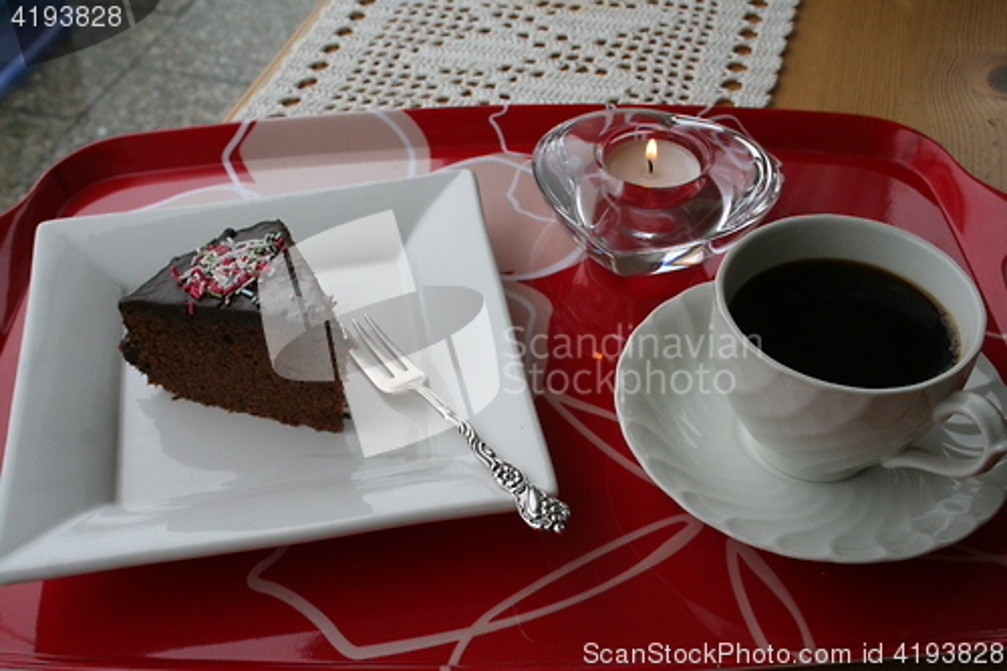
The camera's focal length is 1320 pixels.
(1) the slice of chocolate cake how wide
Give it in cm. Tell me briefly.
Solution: 7.0 centimeters wide.
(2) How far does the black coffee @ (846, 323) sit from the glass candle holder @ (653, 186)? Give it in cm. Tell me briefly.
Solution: I'd say 12.7 centimeters.
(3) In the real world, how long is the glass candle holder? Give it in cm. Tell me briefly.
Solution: Estimated 9.7 centimeters.
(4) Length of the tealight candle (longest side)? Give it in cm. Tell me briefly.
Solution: 3.9 centimeters end to end.
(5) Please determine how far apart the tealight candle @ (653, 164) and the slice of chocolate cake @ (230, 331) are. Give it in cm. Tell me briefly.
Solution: Around 17.9 centimeters.
